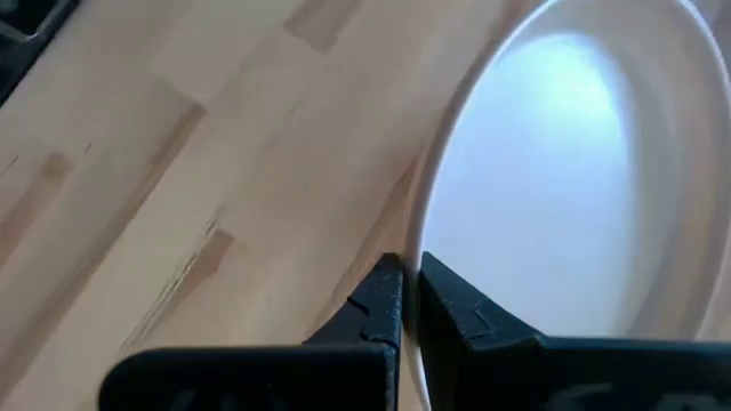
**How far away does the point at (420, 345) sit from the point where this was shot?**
9.0 cm

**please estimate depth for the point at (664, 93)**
15.6 cm

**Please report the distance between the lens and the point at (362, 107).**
23.7 cm

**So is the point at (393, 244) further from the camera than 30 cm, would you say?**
No

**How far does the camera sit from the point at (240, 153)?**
22.7 cm

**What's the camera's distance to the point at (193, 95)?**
22.3 cm

